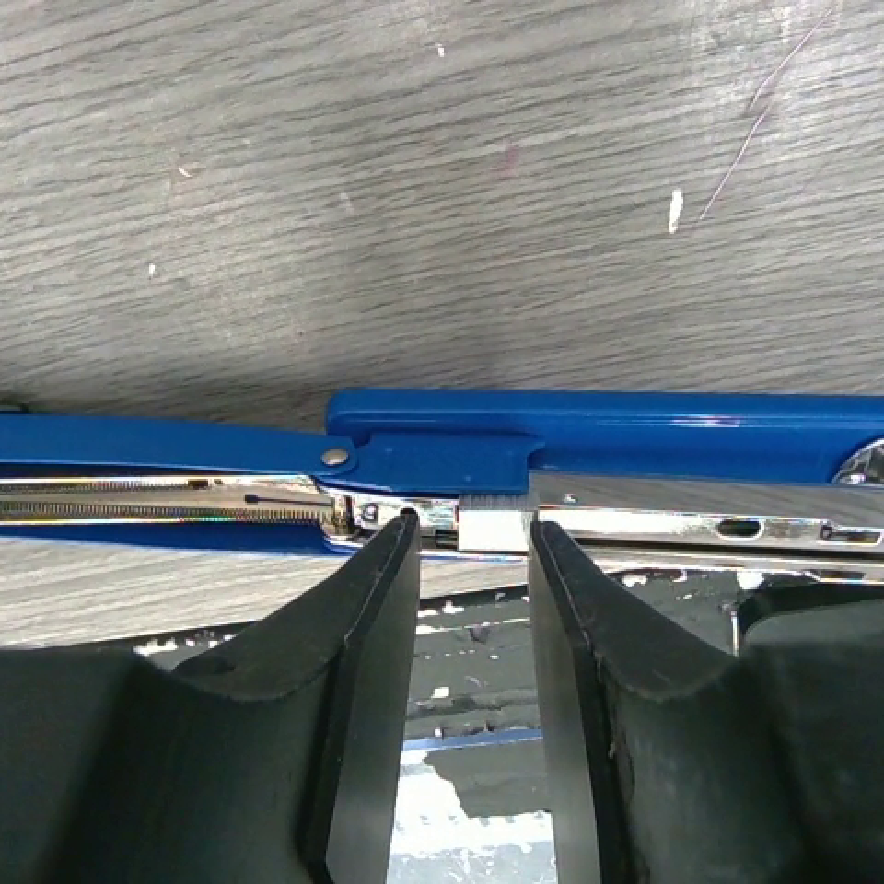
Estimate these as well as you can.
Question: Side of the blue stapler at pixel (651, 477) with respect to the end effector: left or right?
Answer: Right.

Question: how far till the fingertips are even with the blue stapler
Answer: About 18 mm.

